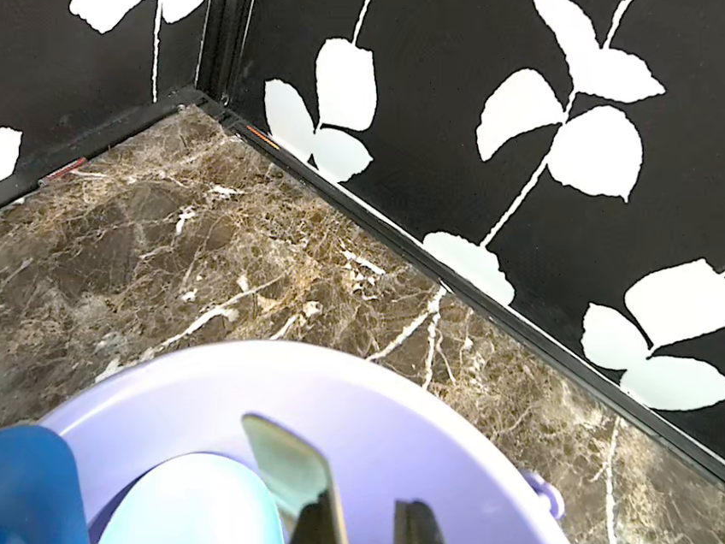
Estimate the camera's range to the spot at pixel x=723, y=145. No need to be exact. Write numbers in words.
Forty-three centimetres
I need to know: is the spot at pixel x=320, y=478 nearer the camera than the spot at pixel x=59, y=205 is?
Yes
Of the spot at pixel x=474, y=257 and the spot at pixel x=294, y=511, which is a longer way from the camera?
The spot at pixel x=474, y=257
